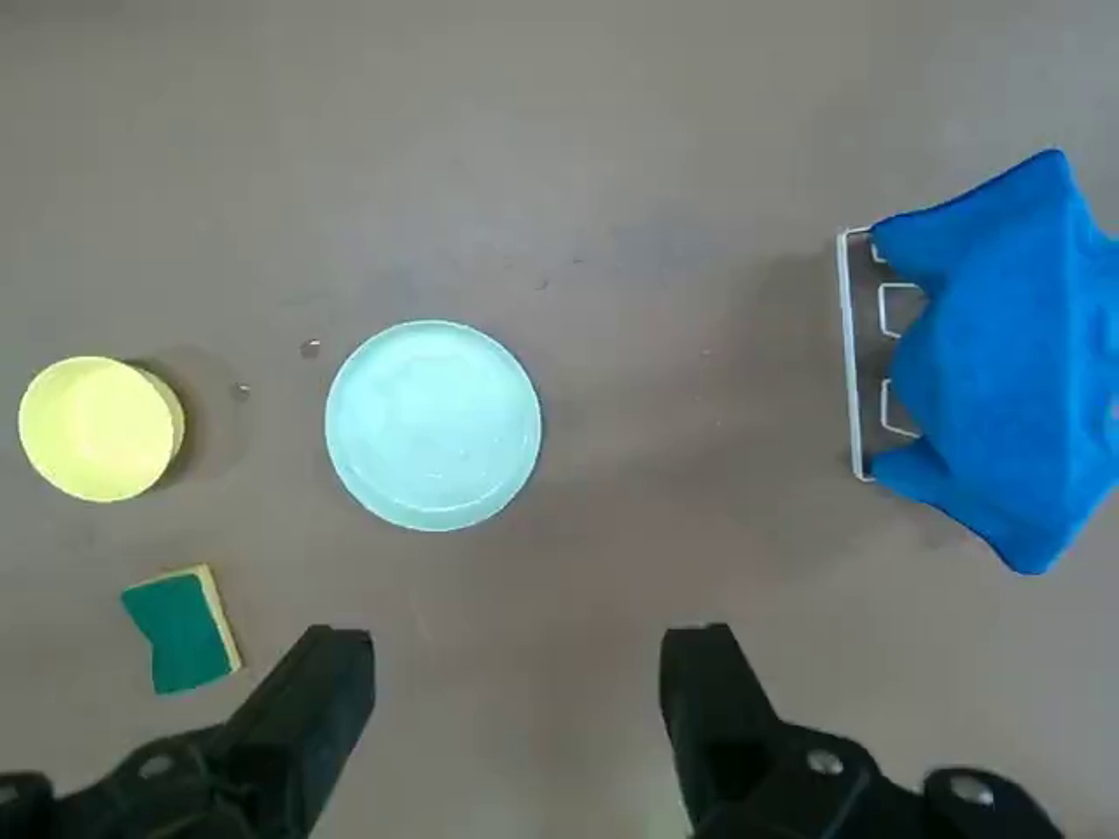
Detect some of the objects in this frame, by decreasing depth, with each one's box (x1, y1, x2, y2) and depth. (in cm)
white dish rack: [836, 227, 923, 482]; 61.1 cm
green sponge: [121, 565, 241, 694]; 59.9 cm
light blue plate: [325, 320, 542, 531]; 59.6 cm
yellow bowl: [19, 357, 185, 503]; 57.5 cm
blue cloth: [872, 150, 1119, 573]; 43.7 cm

